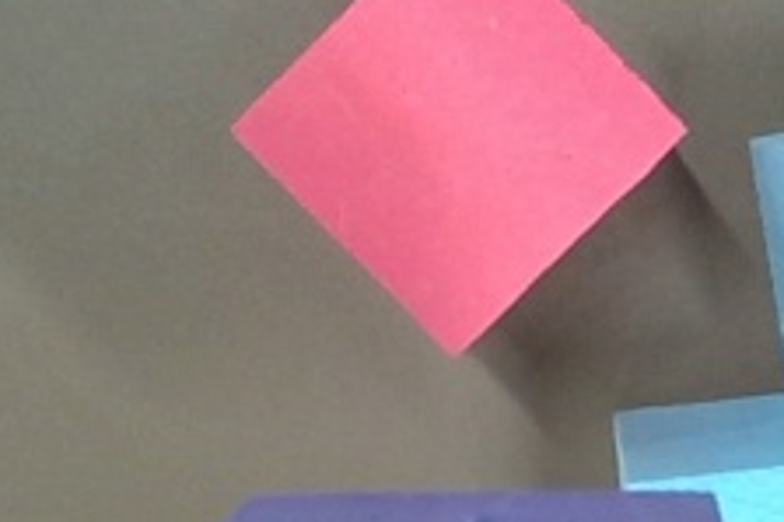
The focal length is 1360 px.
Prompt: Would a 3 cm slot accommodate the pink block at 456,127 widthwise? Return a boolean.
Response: false

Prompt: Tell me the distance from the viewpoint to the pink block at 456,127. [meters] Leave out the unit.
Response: 0.251

